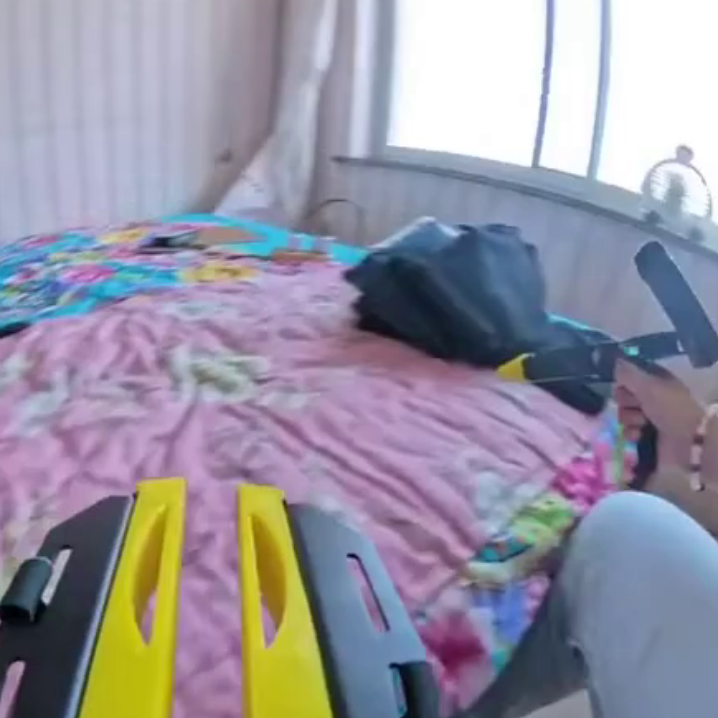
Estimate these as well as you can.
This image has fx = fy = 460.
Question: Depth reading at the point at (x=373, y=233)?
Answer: 298.8 cm

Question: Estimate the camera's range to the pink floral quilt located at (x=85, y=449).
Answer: 56.6 cm

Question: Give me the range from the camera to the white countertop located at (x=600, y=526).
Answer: no white countertop visible

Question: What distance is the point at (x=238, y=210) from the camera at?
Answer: 280.7 cm

